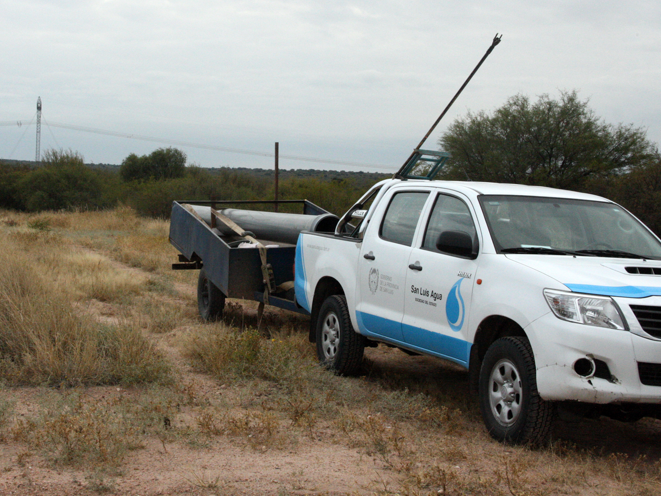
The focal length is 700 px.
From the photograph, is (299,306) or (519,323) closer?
(519,323)

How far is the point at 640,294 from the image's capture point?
4.34 m

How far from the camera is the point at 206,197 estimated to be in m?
33.7

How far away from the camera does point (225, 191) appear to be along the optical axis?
34.7 m

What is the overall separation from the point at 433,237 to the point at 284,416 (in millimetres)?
1921

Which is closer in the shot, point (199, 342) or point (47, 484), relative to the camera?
point (47, 484)

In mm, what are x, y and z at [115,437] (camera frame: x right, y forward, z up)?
(-1442, 4678, -1273)

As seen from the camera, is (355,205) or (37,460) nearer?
(37,460)

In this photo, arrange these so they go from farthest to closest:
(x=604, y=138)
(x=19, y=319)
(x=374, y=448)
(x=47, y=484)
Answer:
(x=604, y=138), (x=19, y=319), (x=374, y=448), (x=47, y=484)

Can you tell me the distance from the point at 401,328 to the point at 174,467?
7.79ft

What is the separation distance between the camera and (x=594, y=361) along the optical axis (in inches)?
169

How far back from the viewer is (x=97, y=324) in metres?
7.44

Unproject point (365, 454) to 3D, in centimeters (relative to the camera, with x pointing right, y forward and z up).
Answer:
(24, 468, -139)

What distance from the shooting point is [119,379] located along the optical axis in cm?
655

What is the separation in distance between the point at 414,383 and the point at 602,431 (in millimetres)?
1932

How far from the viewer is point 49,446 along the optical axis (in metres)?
4.63

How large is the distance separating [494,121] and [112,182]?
84.2 feet

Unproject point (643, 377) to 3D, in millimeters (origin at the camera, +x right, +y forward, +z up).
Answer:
(1918, 4261, -792)

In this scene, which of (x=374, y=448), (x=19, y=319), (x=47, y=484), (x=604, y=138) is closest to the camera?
(x=47, y=484)

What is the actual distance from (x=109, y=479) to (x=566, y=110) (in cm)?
2042

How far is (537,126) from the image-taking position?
2160cm

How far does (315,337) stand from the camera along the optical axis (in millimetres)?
7462

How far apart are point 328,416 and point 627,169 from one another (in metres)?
18.3
